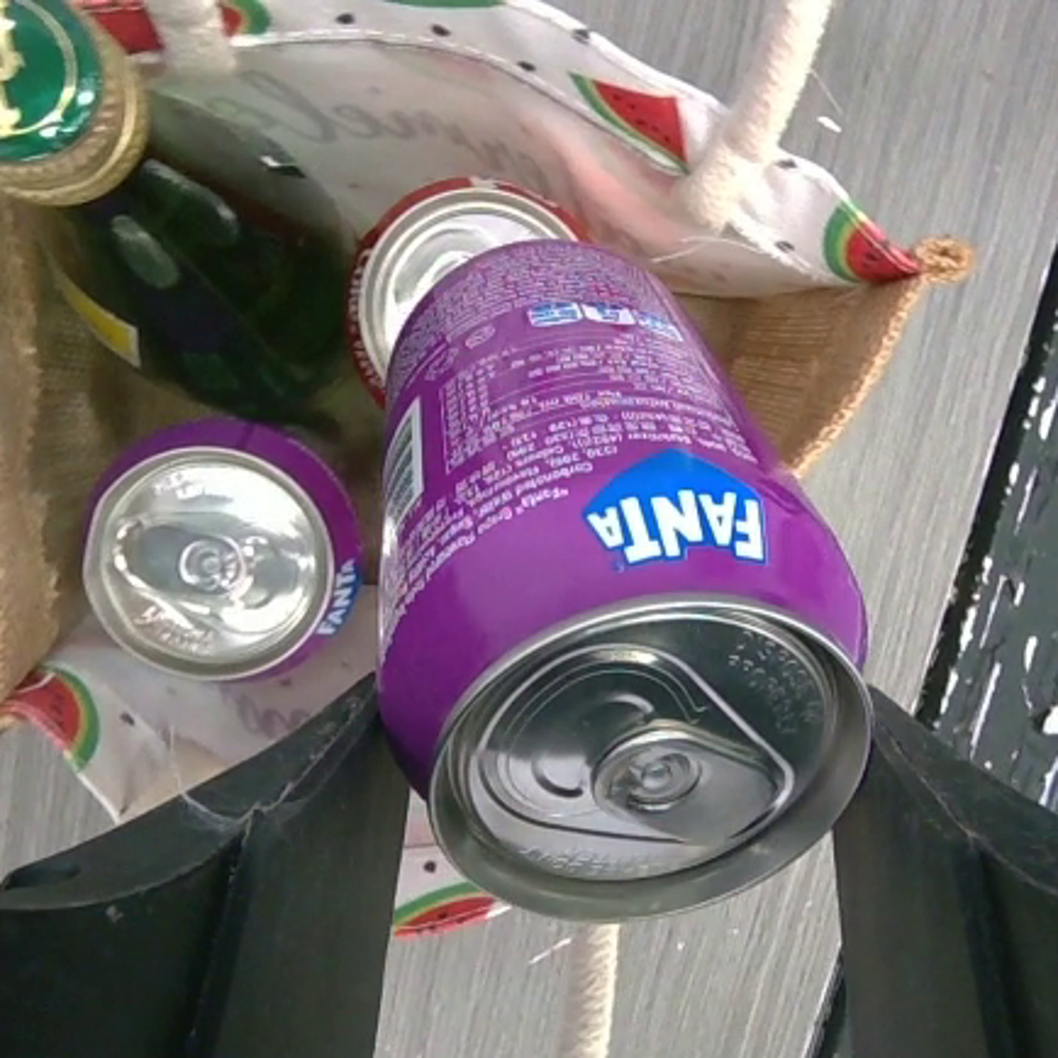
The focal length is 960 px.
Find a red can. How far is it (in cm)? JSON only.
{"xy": [435, 232], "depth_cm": 21.0}
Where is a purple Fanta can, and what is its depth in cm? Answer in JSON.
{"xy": [581, 561], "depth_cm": 10.3}
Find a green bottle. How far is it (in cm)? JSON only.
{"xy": [20, 98], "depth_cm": 12.8}
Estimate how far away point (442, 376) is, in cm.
14.3
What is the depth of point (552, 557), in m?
0.10
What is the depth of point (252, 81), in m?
0.19
